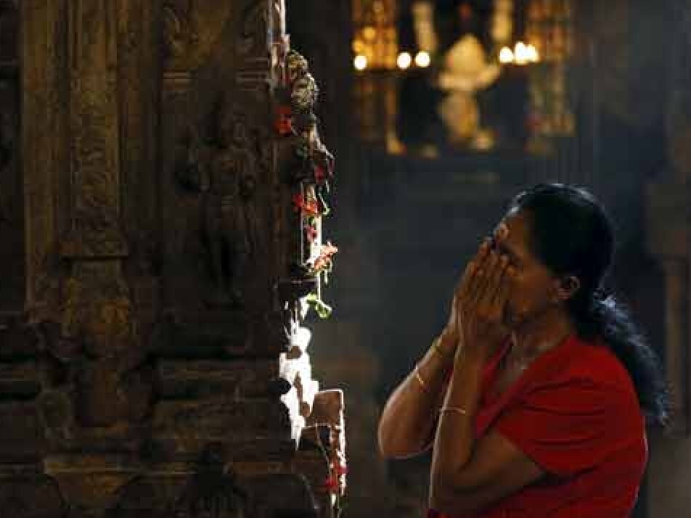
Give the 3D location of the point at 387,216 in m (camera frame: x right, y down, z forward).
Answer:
(0.35, -0.36, 12.02)

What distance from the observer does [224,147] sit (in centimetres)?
534

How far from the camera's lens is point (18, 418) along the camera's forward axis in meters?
5.39

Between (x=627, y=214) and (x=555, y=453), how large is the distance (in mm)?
7598

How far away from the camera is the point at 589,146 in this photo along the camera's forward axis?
11.4m

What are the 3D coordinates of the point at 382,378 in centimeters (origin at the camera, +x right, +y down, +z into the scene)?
(31, 98, 1177)

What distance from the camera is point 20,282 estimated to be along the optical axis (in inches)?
215

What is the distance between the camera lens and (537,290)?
141 inches

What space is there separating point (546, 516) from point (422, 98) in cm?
909

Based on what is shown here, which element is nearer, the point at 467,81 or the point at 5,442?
the point at 5,442

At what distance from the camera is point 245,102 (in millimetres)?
5357

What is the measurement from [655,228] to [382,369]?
268cm

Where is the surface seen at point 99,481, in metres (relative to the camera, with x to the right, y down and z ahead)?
(-0.91, 0.82, 5.29)

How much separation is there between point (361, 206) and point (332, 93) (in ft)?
3.48

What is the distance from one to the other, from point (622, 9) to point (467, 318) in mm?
8007

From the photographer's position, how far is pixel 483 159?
12311 mm

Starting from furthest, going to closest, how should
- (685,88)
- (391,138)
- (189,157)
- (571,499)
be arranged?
(391,138) > (685,88) > (189,157) > (571,499)

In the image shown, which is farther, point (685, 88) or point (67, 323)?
point (685, 88)

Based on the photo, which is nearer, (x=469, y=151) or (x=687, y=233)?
(x=687, y=233)

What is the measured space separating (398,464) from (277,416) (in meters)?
6.22

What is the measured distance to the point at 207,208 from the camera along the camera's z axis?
534 centimetres

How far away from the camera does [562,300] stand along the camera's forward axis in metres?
3.59

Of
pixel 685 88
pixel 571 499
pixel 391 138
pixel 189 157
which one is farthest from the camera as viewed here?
pixel 391 138
